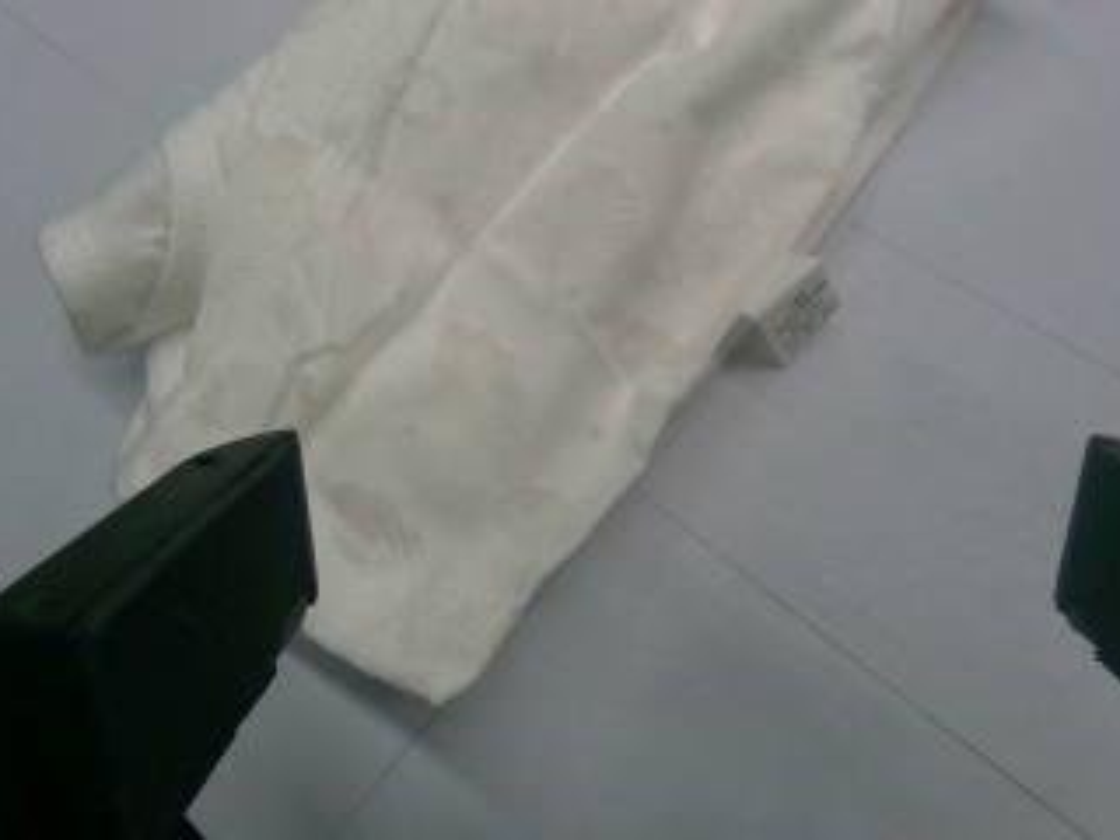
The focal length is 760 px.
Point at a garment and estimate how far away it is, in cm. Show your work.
Location: (435, 253)
Opposite edges: (281, 44), (702, 369)
Size in pixels = √((702 − 281)² + (369 − 44)²) = 532 px
Real size ≈ 11.6 cm
Distance = focal length × real size / size in pixels = 760 × 11.6 / 532 = 16.6 cm
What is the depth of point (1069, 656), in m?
0.152
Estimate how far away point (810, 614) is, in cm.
15.8
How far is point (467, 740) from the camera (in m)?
0.152
